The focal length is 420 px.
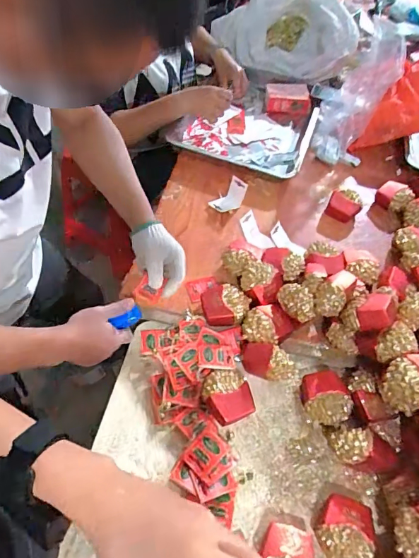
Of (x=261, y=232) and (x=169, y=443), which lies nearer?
(x=169, y=443)

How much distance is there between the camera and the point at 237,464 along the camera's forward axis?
0.623m

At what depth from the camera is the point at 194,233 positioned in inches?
33.95

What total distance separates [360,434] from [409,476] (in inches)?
3.43

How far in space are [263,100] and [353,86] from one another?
1.041ft

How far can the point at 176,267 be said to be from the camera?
72.9 centimetres

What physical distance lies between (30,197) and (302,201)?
0.612m

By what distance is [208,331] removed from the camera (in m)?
0.715

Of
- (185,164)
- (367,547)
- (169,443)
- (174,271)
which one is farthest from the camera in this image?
(185,164)

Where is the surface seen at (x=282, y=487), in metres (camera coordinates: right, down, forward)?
(0.105, 0.301, 0.618)

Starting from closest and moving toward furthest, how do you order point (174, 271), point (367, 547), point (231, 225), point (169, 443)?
point (367, 547), point (169, 443), point (174, 271), point (231, 225)

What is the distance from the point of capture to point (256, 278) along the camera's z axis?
746mm

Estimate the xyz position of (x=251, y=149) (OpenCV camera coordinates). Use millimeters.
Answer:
(110, -337, 1065)

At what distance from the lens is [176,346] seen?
2.268 feet

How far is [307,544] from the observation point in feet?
1.812

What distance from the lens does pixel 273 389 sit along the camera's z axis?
0.701 meters

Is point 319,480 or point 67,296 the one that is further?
point 67,296

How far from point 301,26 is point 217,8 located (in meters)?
0.722

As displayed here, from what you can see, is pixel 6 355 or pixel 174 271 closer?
pixel 6 355

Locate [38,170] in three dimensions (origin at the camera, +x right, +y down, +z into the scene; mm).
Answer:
(-247, -157, 587)

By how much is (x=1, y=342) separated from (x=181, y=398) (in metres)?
0.276

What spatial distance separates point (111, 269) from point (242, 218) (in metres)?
0.401

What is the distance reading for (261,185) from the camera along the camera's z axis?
98.4 centimetres
